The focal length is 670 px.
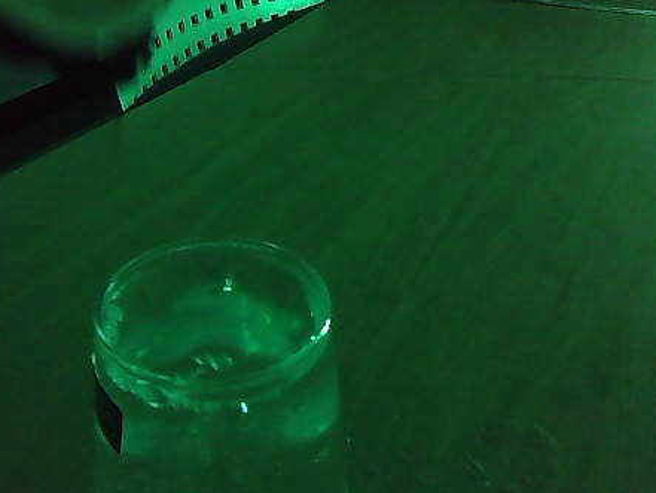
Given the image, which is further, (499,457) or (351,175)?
(351,175)

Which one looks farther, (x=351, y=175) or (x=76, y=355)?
(x=351, y=175)

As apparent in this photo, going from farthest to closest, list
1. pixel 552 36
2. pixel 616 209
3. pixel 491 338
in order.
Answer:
1. pixel 552 36
2. pixel 616 209
3. pixel 491 338

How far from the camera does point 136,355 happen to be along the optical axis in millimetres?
160

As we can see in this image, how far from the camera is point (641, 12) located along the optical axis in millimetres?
1159

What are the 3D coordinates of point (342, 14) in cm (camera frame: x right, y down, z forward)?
(2.3, -37.5, 112.5)

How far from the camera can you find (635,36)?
105.6cm

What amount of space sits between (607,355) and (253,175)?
1.199 feet

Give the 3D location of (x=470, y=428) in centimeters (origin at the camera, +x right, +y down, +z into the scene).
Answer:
(8.9, 11.4, 42.7)

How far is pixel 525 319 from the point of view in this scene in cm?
51.6

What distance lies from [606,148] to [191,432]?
27.56 inches

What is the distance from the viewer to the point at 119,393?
5.95 inches

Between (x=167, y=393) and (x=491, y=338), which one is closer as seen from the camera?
(x=167, y=393)

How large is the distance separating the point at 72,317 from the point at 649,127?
65.8 centimetres

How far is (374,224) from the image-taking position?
616 millimetres

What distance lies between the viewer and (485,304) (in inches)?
20.84

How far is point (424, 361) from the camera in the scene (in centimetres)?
47.4

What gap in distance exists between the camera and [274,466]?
170mm

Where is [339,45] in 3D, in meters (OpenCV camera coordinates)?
(0.016, -0.291, 1.004)

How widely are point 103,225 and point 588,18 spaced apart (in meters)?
0.876

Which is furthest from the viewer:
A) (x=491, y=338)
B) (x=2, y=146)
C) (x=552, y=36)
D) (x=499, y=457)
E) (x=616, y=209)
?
(x=2, y=146)

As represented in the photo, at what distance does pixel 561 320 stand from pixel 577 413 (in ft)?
0.299

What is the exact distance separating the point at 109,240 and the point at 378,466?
316mm
